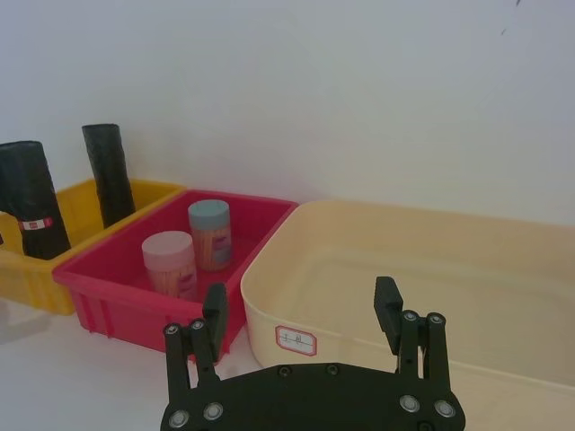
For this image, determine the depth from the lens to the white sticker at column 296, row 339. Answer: Approximately 254 mm.
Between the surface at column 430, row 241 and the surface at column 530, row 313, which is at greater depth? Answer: The surface at column 430, row 241.
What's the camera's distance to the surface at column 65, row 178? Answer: Approximately 626 mm.
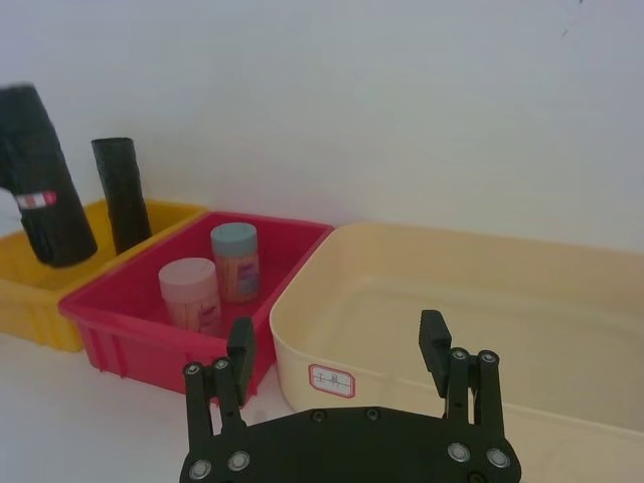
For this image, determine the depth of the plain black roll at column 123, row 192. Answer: Approximately 472 mm.
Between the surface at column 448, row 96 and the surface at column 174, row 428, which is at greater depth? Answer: The surface at column 448, row 96.
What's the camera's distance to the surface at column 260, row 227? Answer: Approximately 503 mm.
